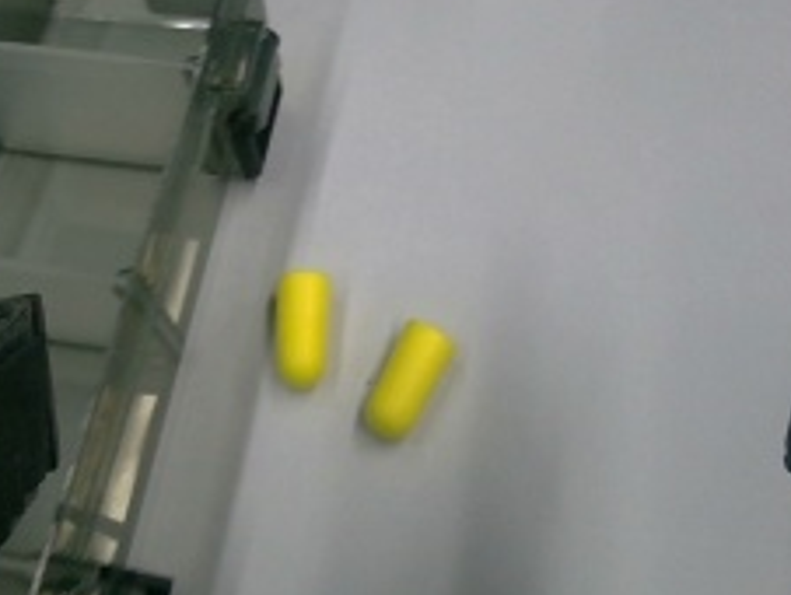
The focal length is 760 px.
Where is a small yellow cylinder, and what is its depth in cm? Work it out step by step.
Location: (421, 351)
Endpoints: (379, 435), (436, 327)
Size in pixels = √((436 - 379)² + (435 - 327)²) = 122 px
True size ≈ 2.5 cm
Depth = focal length × true size / size in pixels = 760 × 2.5 / 122 = 15.6 cm
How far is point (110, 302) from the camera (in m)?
0.143
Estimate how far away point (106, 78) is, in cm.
16.2
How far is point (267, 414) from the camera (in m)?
0.168
